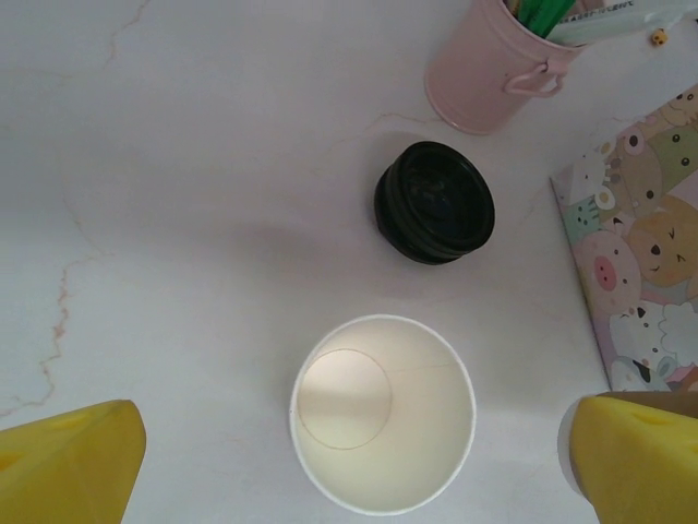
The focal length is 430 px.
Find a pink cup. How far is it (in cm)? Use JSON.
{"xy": [493, 66], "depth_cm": 32.0}
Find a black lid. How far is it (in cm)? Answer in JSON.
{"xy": [434, 206], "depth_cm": 32.7}
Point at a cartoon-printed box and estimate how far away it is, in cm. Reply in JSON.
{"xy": [628, 197], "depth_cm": 31.6}
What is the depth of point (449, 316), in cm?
34.1
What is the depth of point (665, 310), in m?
0.298
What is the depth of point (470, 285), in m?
0.353
